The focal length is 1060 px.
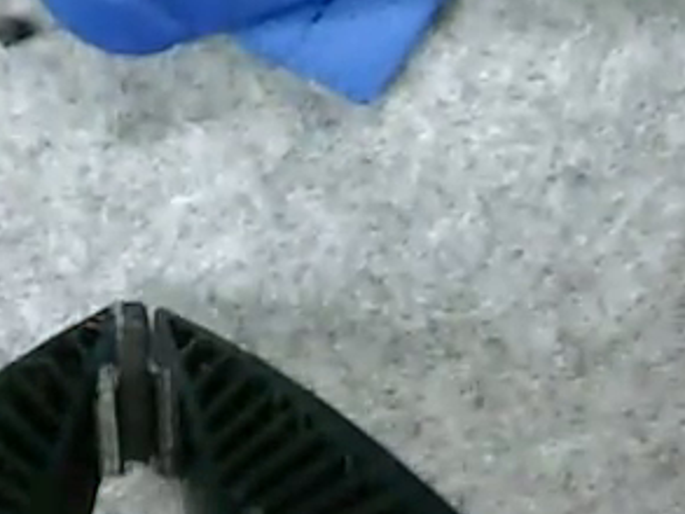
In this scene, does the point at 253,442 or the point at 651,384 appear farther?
the point at 651,384

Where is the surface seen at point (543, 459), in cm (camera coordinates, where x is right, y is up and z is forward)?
(2.3, -2.3, 13.1)

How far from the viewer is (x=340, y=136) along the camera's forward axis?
0.388 feet

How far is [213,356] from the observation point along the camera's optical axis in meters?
0.11

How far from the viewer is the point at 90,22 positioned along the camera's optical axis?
0.299 feet

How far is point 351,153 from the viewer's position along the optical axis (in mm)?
119

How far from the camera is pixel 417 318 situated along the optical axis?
0.409 ft

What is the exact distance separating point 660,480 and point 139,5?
0.08 m

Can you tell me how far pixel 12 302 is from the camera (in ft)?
0.39

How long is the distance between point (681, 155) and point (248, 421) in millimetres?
56

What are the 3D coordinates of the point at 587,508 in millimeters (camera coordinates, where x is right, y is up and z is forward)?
(28, -29, 133)

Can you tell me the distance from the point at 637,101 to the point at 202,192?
4.8cm

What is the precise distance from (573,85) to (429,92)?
1.6cm

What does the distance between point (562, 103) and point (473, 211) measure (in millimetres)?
15

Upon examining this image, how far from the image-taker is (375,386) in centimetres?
12.6

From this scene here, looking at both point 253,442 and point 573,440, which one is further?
point 573,440

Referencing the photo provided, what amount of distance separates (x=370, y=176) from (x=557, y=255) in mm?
23

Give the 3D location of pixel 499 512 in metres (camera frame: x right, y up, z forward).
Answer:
(0.018, -0.030, 0.132)

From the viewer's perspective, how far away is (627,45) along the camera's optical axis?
0.12 m

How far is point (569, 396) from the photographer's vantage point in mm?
129
